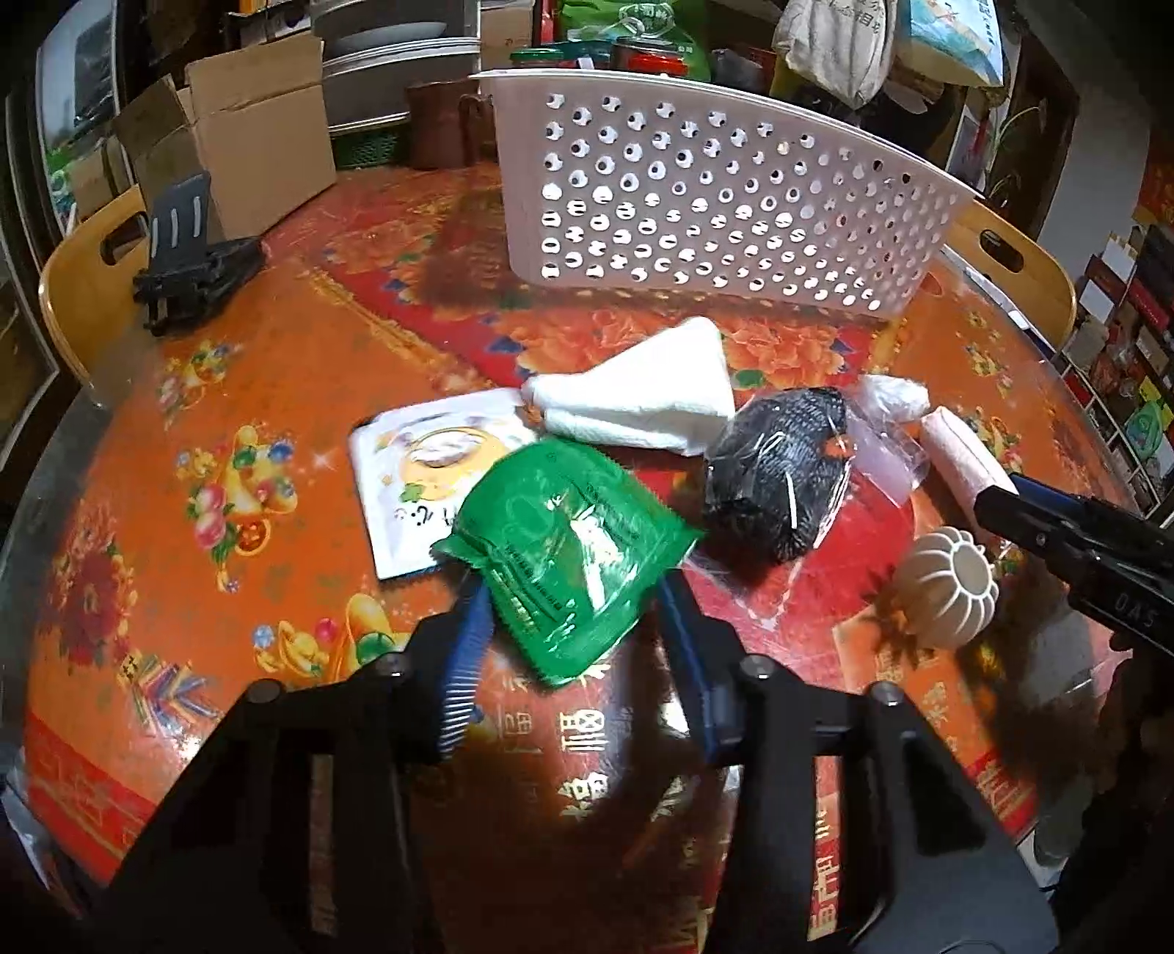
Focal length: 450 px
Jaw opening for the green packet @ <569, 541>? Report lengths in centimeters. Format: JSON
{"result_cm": 6.0}
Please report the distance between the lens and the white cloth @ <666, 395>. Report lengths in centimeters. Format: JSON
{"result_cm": 15.6}
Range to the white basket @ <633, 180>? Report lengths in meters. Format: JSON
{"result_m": 0.174}
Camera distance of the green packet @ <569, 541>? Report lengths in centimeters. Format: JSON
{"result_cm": 12.1}
